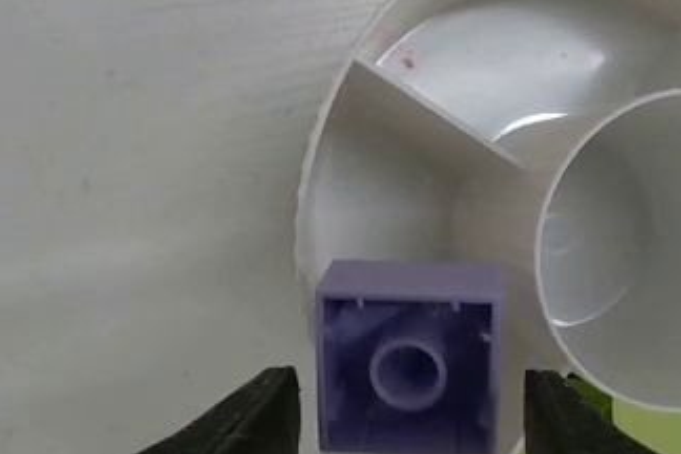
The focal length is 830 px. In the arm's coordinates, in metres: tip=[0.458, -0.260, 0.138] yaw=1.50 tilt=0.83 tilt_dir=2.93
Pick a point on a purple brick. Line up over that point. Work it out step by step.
Purple brick: at (410, 358)
Where the gripper would land: (406, 387)
Offset right in the image ≈ -0.001 m
Offset up in the image ≈ 0.008 m
Image right, in the arm's axes = (cos(yaw), sin(yaw)) = (cos(1.50), sin(1.50)) = (0.071, 0.997)
Image up, in the arm's axes = (-sin(yaw), cos(yaw)) = (-0.997, 0.071)
Move = offset right × image right + offset up × image up = -0.001 × (0.071, 0.997) + 0.008 × (-0.997, 0.071) = (-0.008, 0.000) m
New position = tip + move = (0.458, -0.260) + (-0.008, 0.000) = (0.450, -0.260) m
Length of the move = √((-0.008)² + 0.000²) = 0.008 m
Lined up to begin with (within 0.02 m)? 0.008 < 0.02, so yes
